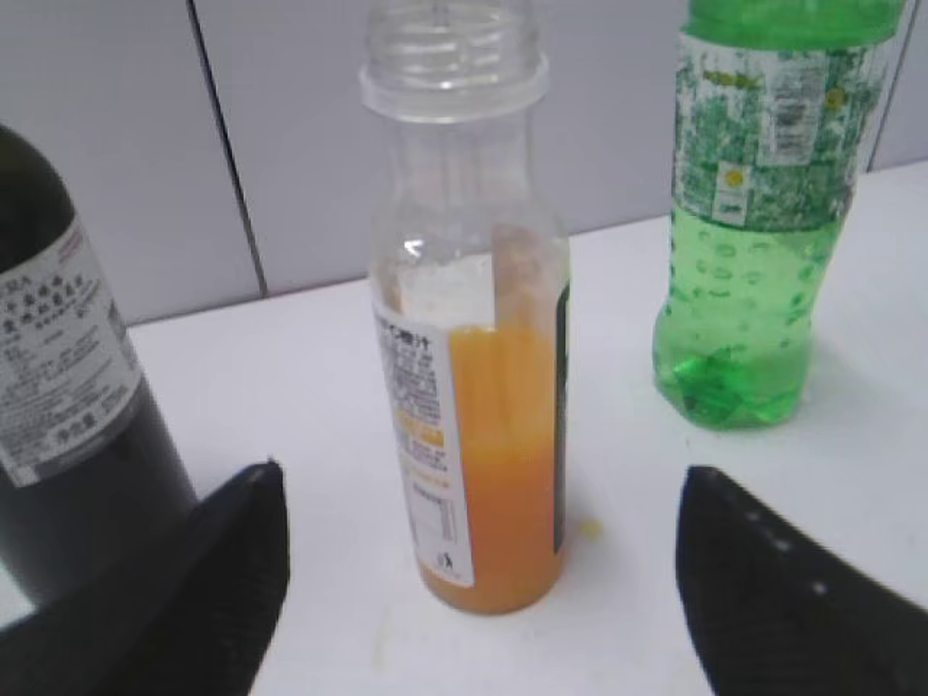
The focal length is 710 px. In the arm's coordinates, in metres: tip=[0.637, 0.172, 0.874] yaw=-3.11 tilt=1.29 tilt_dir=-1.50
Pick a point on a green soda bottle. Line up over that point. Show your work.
Green soda bottle: at (761, 216)
Where the gripper would land: below the image
Offset right in the image ≈ 0.091 m
Offset up in the image ≈ 0.131 m
Image right, in the arm's axes = (cos(yaw), sin(yaw)) = (cos(-3.11), sin(-3.11)) = (-1.000, -0.032)
Image up, in the arm's axes = (-sin(yaw), cos(yaw)) = (0.032, -1.000)
Move = offset right × image right + offset up × image up = 0.091 × (-1.000, -0.032) + 0.131 × (0.032, -1.000) = (-0.087, -0.134) m
New position = tip + move = (0.637, 0.172) + (-0.087, -0.134) = (0.550, 0.038) m
Distance to move = √((-0.087)² + (-0.134)²) = 0.160 m
Lined up before moving (within 0.02 m)? 0.160 ≥ 0.02, so no
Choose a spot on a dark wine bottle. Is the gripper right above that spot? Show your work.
Dark wine bottle: at (65, 419)
Where the gripper would land: below the image
Offset right in the image ≈ -0.108 m
Offset up in the image ≈ 0.054 m
Image right, in the arm's axes = (cos(yaw), sin(yaw)) = (cos(-3.11), sin(-3.11)) = (-1.000, -0.032)
Image up, in the arm's axes = (-sin(yaw), cos(yaw)) = (0.032, -1.000)
Move = offset right × image right + offset up × image up = -0.108 × (-1.000, -0.032) + 0.054 × (0.032, -1.000) = (0.110, -0.051) m
New position = tip + move = (0.637, 0.172) + (0.110, -0.051) = (0.747, 0.121) m
Distance to move = √(0.110² + (-0.051)²) = 0.121 m
Lined up (within 0.02 m)? 0.121 ≥ 0.02, so no
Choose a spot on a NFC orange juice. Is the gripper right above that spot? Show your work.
NFC orange juice: at (473, 364)
Where the gripper would land: below the image
Offset right in the image ≈ -0.002 m
Offset up in the image ≈ 0.054 m
Image right, in the arm's axes = (cos(yaw), sin(yaw)) = (cos(-3.11), sin(-3.11)) = (-1.000, -0.032)
Image up, in the arm's axes = (-sin(yaw), cos(yaw)) = (0.032, -1.000)
Move = offset right × image right + offset up × image up = -0.002 × (-1.000, -0.032) + 0.054 × (0.032, -1.000) = (0.004, -0.054) m
New position = tip + move = (0.637, 0.172) + (0.004, -0.054) = (0.641, 0.118) m
Distance to move = √(0.004² + (-0.054)²) = 0.054 m
Lined up (within 0.02 m)? 0.054 ≥ 0.02, so no
